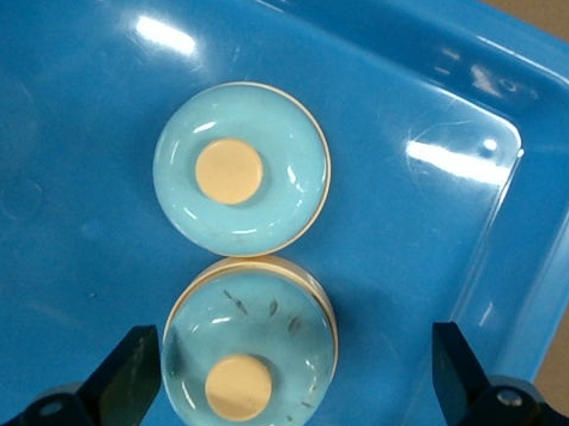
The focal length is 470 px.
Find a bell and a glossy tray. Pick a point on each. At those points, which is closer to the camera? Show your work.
Bell: at (250, 353), depth: about 13.8 cm
Glossy tray: at (539, 186), depth: about 17.0 cm
Comparison: 13.8 < 17.0
Answer: bell
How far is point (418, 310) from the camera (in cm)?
18.1
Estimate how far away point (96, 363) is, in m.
0.178
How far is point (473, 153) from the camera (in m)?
0.183
